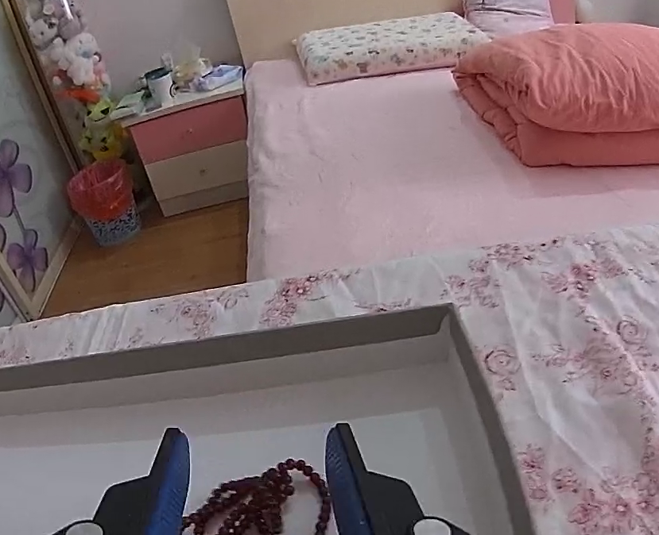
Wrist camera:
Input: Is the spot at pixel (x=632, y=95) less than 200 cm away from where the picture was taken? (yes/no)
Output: Yes
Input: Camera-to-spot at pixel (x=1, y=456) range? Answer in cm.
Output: 19.4 cm
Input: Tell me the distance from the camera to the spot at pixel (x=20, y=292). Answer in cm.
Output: 143.0 cm
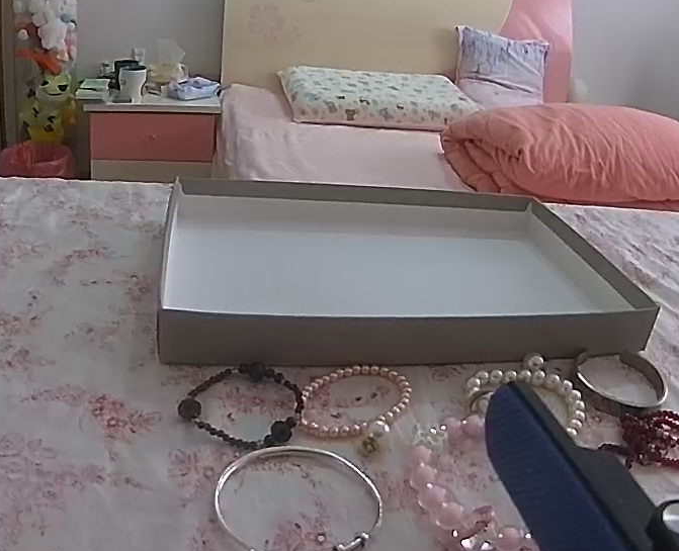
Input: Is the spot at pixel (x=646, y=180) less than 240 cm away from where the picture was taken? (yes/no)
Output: Yes
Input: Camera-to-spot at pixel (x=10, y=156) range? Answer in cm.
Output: 188.1 cm
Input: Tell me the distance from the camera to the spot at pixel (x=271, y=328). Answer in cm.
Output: 32.7 cm
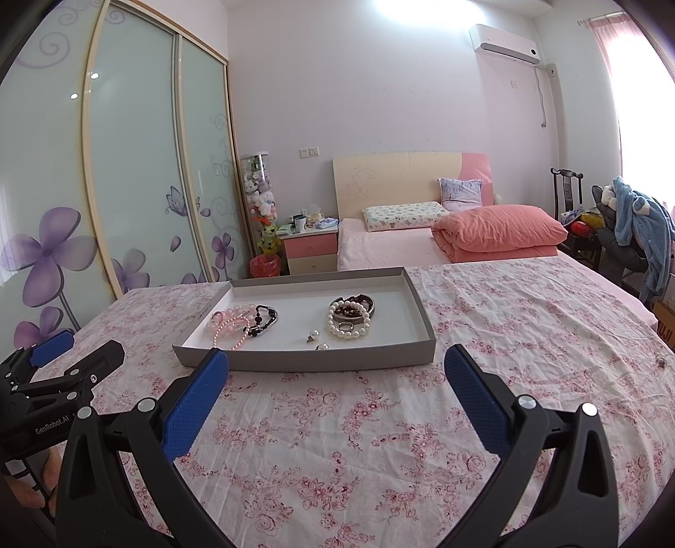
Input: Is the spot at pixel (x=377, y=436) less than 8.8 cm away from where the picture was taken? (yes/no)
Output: No
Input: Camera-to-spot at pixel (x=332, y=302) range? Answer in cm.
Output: 39.4 cm
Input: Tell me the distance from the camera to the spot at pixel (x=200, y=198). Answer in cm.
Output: 157.8 cm
